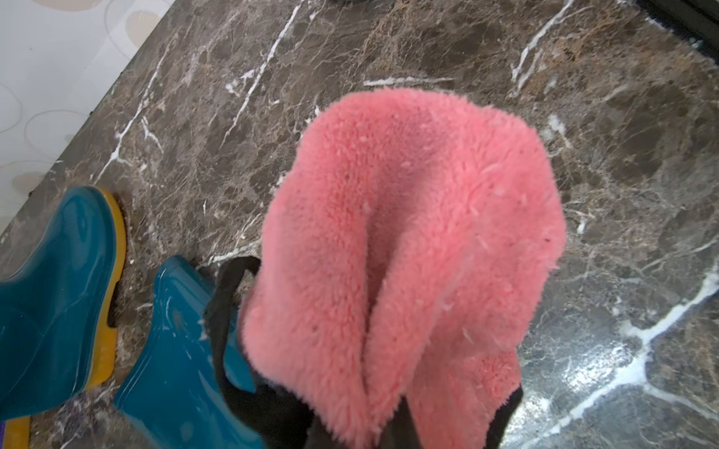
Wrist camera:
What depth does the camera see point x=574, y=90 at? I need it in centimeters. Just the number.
21.2
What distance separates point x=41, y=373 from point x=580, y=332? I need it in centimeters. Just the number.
52.2
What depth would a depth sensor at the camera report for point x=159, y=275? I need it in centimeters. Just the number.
32.1
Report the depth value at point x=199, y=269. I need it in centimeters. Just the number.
34.0
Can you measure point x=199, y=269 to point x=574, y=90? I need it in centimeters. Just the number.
39.9
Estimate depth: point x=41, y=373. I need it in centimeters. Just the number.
32.4
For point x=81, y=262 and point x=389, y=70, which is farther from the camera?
point x=81, y=262
